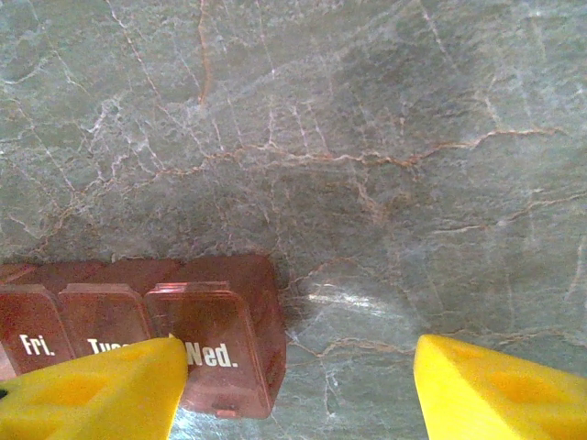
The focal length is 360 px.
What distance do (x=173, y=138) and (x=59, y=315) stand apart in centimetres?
5.9

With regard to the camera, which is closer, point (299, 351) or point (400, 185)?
point (400, 185)

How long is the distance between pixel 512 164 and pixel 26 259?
0.511 ft

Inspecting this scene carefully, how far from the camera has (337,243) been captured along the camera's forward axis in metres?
0.095

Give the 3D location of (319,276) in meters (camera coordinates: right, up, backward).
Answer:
(0.006, -0.017, -0.100)

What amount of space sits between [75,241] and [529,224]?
0.437ft

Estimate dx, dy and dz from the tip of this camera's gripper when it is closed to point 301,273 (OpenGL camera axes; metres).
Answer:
(0.001, 0.019, -0.008)

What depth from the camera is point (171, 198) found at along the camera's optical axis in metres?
0.104

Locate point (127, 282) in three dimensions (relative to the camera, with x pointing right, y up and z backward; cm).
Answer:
(-4.5, -1.8, -9.5)

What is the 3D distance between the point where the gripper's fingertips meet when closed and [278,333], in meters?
0.011

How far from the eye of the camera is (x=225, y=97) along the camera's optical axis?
0.090 m

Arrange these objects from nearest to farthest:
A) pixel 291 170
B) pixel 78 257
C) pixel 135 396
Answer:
1. pixel 135 396
2. pixel 291 170
3. pixel 78 257

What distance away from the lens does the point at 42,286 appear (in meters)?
0.101

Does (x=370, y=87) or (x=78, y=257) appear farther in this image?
(x=78, y=257)

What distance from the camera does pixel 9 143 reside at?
0.370 ft

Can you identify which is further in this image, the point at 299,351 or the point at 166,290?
the point at 299,351

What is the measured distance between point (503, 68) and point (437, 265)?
47 millimetres

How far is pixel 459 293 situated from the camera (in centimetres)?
9.1

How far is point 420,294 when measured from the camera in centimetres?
9.4

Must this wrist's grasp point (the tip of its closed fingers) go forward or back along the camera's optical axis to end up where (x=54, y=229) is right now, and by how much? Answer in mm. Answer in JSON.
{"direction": "forward", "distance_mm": 26}

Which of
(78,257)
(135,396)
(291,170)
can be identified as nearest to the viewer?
(135,396)

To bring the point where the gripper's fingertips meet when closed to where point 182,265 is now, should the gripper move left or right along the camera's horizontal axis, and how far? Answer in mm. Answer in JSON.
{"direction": "left", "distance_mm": 35}

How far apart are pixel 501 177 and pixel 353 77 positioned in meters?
0.040

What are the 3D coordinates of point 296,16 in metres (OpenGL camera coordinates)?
(0.000, 0.045, -0.080)

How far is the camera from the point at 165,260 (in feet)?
0.359

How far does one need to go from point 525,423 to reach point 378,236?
0.048 m

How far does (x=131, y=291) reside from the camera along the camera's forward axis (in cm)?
9.1
